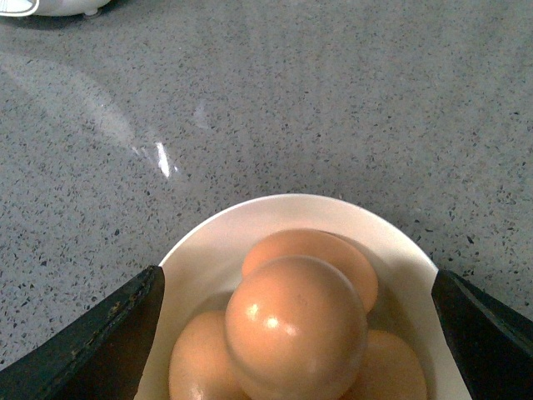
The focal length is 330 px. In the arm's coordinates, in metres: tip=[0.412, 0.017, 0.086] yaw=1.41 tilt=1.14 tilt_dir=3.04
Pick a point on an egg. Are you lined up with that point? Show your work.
Egg: pixel (296, 329)
Going straight down, the gripper lands at: (293, 278)
Error right in the picture: about 0.001 m
Error up in the picture: about -0.017 m
Picture right, in the arm's axes = (cos(yaw), sin(yaw)) = (cos(1.41), sin(1.41)) = (0.160, 0.987)
Picture up, in the arm's axes = (-sin(yaw), cos(yaw)) = (-0.987, 0.160)
Move = error right * picture right + error up * picture up = 0.001 * (0.160, 0.987) + (-0.017) * (-0.987, 0.160) = (0.017, -0.002) m
Goal = tip + move = (0.412, 0.017) + (0.017, -0.002) = (0.429, 0.015) m
Length of the move = sqrt(0.017^2 + (-0.002)^2) = 0.017 m
Lined up (within 0.02 m)? 0.017 < 0.02, so yes
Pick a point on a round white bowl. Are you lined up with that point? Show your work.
Round white bowl: pixel (201, 251)
Going straight down, the gripper lands at: (293, 278)
Error right in the picture: about -0.038 m
Error up in the picture: about 0.024 m
Picture right, in the arm's axes = (cos(yaw), sin(yaw)) = (cos(1.41), sin(1.41)) = (0.160, 0.987)
Picture up, in the arm's axes = (-sin(yaw), cos(yaw)) = (-0.987, 0.160)
Move = error right * picture right + error up * picture up = -0.038 * (0.160, 0.987) + 0.024 * (-0.987, 0.160) = (-0.030, -0.034) m
Goal = tip + move = (0.412, 0.017) + (-0.030, -0.034) = (0.382, -0.017) m
Length of the move = sqrt((-0.030)^2 + (-0.034)^2) = 0.045 m
Lined up (within 0.02 m)? 0.045 >= 0.02, so no
